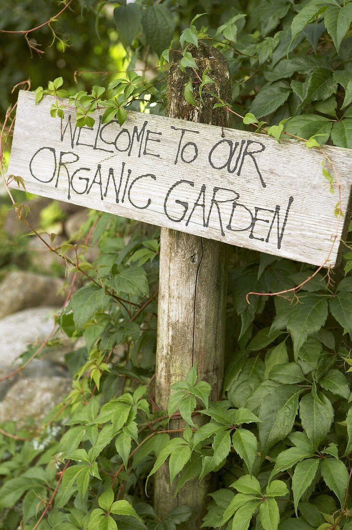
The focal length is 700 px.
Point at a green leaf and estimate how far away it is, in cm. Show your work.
Position in the image: (277, 415)
Endpoints: (261, 457), (289, 385)
Size in the image = √((289 - 261)² + (457 - 385)²) = 77 px
Actual size ≈ 11.0 cm
Depth = focal length · actual size / size in the image = 700 · 11.0 / 77 = 100.0 cm
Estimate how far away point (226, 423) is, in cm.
99.8
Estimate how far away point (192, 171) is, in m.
0.97
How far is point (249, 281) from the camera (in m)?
1.11
